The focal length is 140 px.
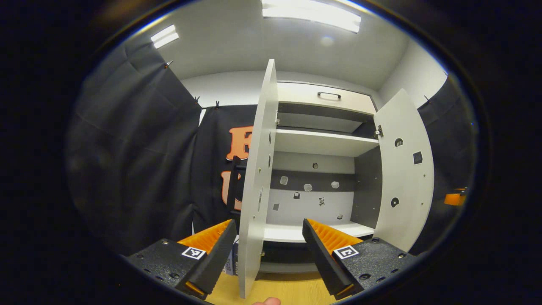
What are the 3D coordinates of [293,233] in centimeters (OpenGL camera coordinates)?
(9.9, -38.5, -48.6)

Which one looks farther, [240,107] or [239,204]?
[240,107]

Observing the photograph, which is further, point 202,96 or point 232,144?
point 202,96

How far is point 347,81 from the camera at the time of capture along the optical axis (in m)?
1.821

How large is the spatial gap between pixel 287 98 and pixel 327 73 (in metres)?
2.129

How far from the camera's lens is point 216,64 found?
1.803m

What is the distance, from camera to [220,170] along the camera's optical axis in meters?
0.973

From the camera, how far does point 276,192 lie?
0.714 m

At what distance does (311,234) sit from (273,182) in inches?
24.91

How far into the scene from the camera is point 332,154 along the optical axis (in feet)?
2.398

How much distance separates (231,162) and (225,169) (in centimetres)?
8.1

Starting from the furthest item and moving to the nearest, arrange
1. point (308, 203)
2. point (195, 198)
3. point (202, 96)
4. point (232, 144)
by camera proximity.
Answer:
point (202, 96) > point (232, 144) > point (195, 198) > point (308, 203)

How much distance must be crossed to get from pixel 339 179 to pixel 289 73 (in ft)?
6.865

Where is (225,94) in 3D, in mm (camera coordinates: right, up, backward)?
(-621, 944, -1643)

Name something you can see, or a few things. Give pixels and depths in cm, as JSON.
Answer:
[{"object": "shoe cabinet", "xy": [322, 142], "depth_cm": 56.9}]

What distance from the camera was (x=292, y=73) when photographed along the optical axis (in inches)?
74.31

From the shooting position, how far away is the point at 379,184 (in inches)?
17.44

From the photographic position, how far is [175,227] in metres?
0.672
